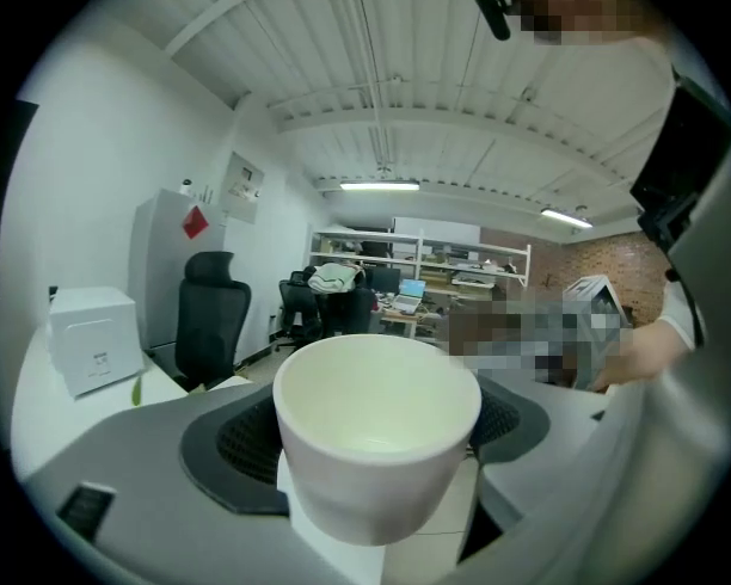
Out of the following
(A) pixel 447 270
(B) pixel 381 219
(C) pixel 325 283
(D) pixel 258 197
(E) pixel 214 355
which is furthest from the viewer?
(B) pixel 381 219

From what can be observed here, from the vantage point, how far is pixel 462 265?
2737 mm

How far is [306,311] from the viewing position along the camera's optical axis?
80.04 inches

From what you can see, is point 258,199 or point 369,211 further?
point 369,211

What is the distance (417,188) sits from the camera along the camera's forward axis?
2.234m

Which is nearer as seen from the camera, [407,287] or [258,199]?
[258,199]

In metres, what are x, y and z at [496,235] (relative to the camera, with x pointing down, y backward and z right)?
(-1.821, -4.836, 4.199)

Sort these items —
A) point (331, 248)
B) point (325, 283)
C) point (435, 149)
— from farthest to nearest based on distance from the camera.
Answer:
point (331, 248) → point (435, 149) → point (325, 283)

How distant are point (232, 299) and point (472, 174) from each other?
3269 mm

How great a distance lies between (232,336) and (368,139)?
251.8cm

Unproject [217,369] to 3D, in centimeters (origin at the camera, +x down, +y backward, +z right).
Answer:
(36.5, -68.1, -69.6)

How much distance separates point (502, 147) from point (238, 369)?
3928mm

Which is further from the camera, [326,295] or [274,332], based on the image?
[274,332]

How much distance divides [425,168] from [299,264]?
2551mm

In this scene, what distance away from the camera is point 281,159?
1.761 metres

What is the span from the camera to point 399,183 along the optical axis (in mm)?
2215

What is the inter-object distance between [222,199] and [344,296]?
1356 mm

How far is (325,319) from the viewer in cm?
148.4

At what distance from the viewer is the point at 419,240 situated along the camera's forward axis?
2.728m

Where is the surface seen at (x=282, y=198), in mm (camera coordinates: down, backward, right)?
(-1186, -2022, -1063)

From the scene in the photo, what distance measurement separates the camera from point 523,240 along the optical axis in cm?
399.0

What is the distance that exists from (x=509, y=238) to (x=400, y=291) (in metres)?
4.825

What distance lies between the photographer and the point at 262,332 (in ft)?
6.644
